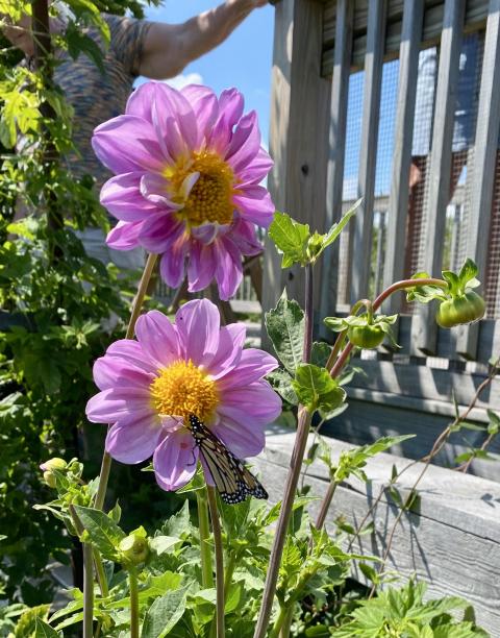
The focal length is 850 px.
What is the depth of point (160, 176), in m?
0.430
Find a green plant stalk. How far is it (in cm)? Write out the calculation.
Location: (289, 481)
Endpoints: (260, 637), (310, 268)
Size in the image = sqrt((310 - 260)**2 + (637 - 268)**2) = 372 px
Real size ~ 19.0 cm
Depth = focal length * real size / size in the image = 850 * 19.0 / 372 = 43.4 cm
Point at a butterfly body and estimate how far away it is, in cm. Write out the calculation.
Location: (225, 466)
Endpoints: (190, 416), (255, 497)
Size in the image = sqrt((255 - 190)**2 + (497 - 416)**2) = 104 px
Real size ~ 5.3 cm
Depth = focal length * real size / size in the image = 850 * 5.3 / 104 = 43.3 cm
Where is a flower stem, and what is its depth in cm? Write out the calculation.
Location: (129, 335)
Endpoints: (96, 508), (152, 253)
Size in the image = sqrt((152 - 96)**2 + (508 - 253)**2) = 261 px
Real size ~ 13.7 cm
Depth = focal length * real size / size in the image = 850 * 13.7 / 261 = 44.6 cm
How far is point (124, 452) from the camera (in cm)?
43.8
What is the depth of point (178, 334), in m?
0.458
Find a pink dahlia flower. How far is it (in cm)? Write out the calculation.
Location: (185, 182)
Endpoints: (154, 82), (223, 297)
Size in the image = sqrt((223 - 154)**2 + (297 - 82)**2) = 226 px
Real size ~ 11.6 cm
Depth = focal length * real size / size in the image = 850 * 11.6 / 226 = 43.6 cm
